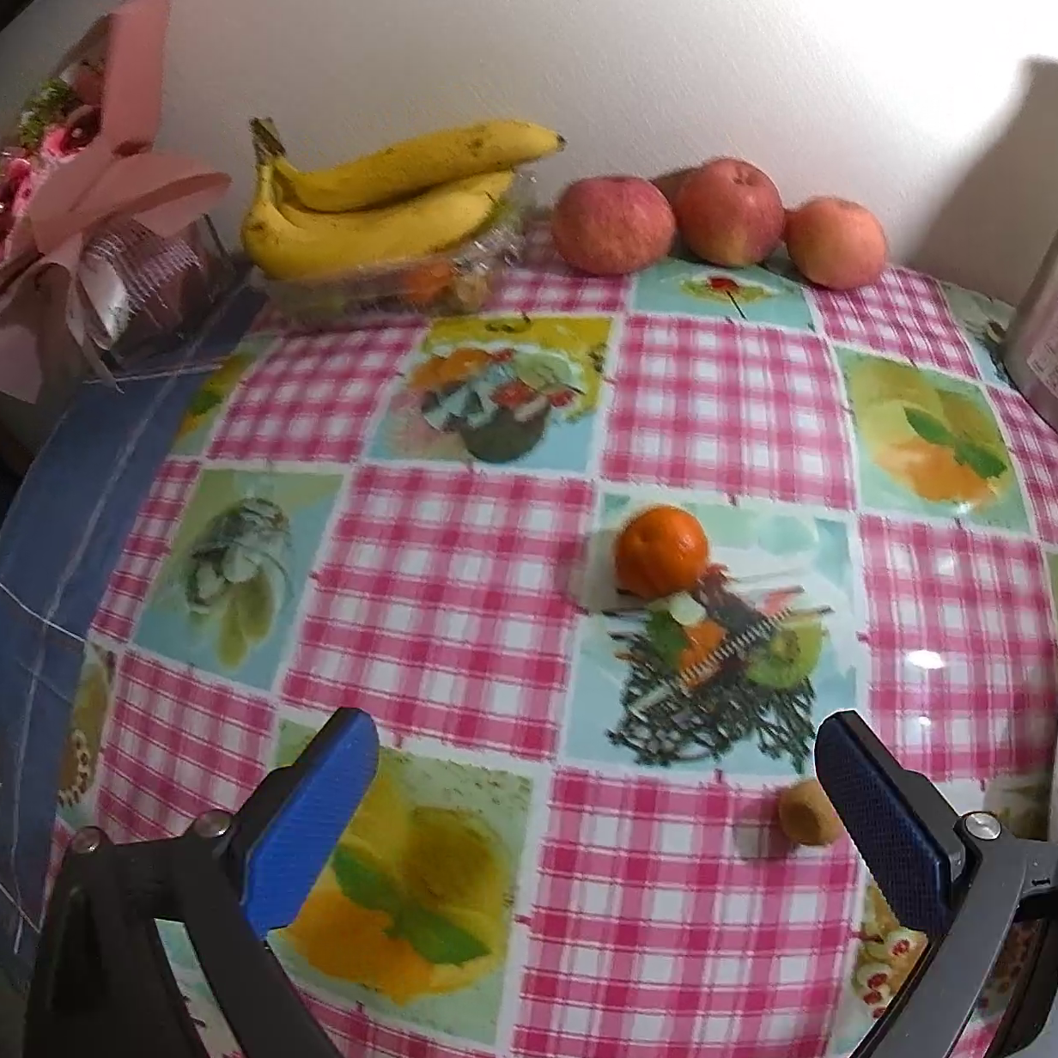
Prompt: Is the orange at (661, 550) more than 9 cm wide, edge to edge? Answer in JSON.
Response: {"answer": false}

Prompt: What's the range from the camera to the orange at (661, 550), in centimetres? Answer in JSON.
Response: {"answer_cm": 19.4}

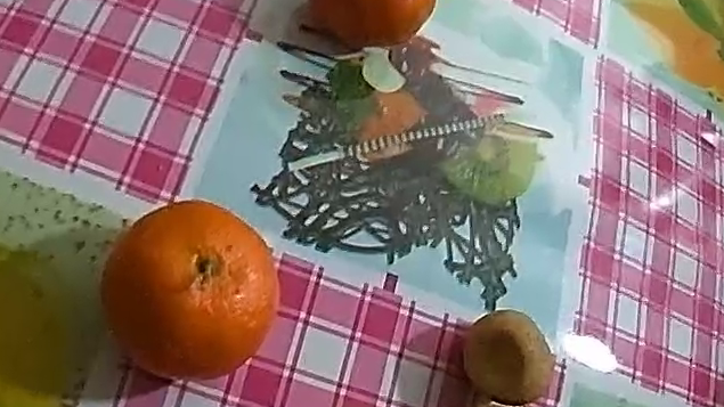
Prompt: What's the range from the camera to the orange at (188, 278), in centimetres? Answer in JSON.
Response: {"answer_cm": 14.3}

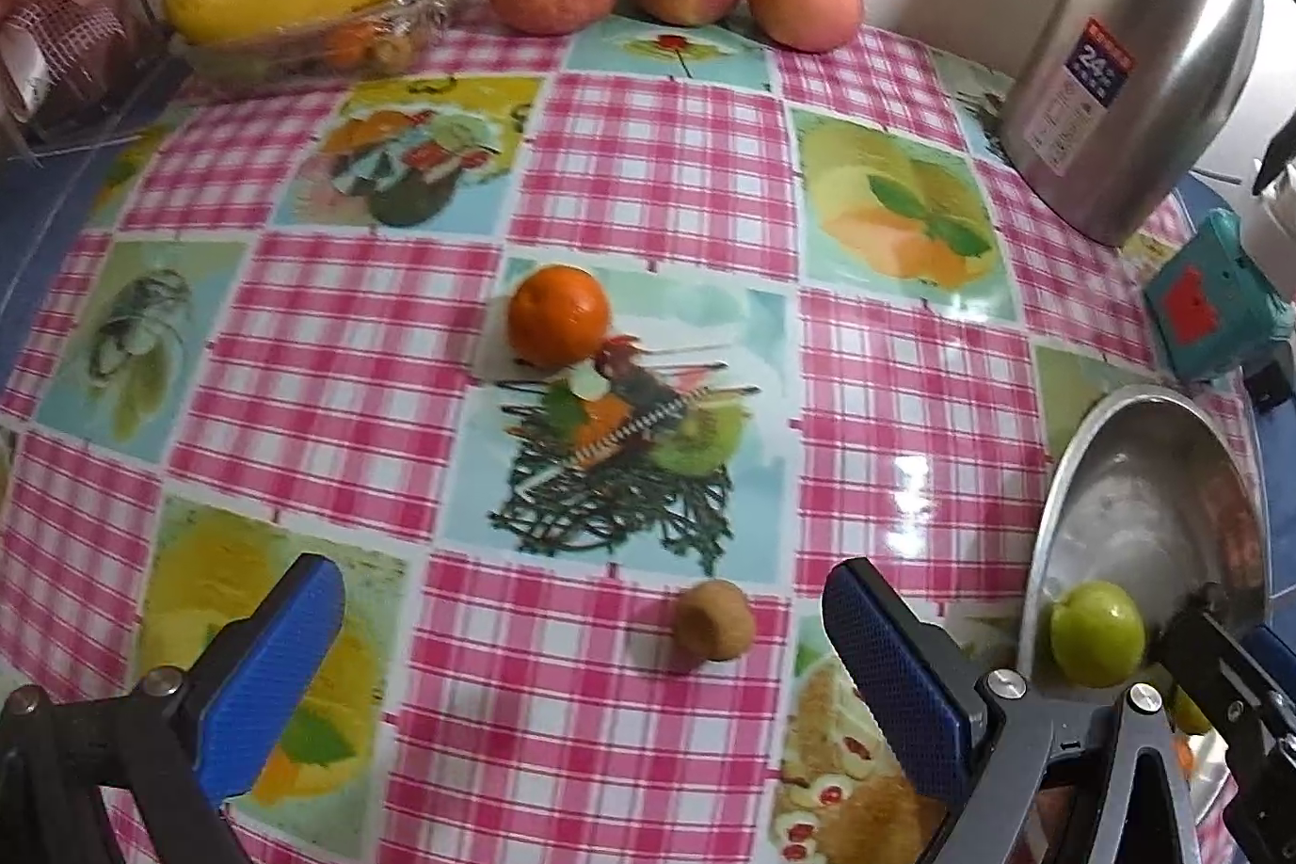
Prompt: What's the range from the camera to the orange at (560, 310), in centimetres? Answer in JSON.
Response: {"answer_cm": 19.2}

